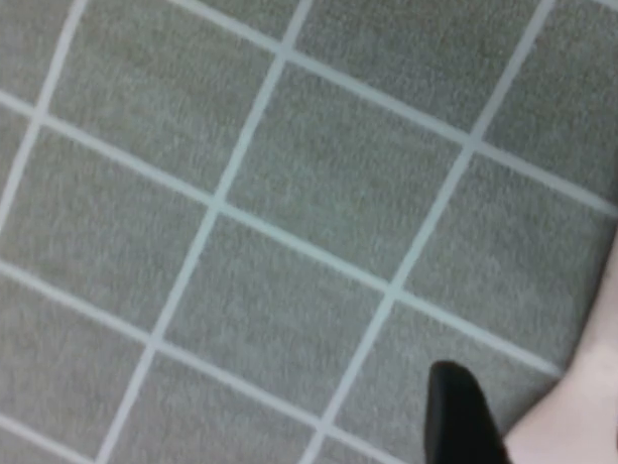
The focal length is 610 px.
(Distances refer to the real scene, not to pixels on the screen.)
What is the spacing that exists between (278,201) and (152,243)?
33 millimetres

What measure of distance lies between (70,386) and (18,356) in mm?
15

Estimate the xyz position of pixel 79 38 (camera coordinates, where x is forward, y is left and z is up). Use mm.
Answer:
(145, 54, 45)

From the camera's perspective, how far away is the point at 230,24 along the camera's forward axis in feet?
0.463

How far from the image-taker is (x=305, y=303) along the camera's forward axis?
5.87 inches

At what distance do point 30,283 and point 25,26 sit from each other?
62 millimetres

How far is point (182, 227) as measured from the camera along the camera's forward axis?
0.149 m

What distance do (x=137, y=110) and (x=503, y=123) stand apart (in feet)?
0.278

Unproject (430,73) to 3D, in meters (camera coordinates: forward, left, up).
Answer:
(0.139, -0.027, 0.036)

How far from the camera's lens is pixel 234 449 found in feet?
0.514

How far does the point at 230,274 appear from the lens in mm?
149

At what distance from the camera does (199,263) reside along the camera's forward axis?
0.150 metres

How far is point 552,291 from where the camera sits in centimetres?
14.3

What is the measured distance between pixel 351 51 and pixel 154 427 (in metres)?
0.105

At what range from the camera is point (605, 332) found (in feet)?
0.452

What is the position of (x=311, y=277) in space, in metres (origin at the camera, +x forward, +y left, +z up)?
(0.148, 0.000, -0.011)

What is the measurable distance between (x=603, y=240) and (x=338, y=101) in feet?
0.224

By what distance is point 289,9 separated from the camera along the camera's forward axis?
13.9cm
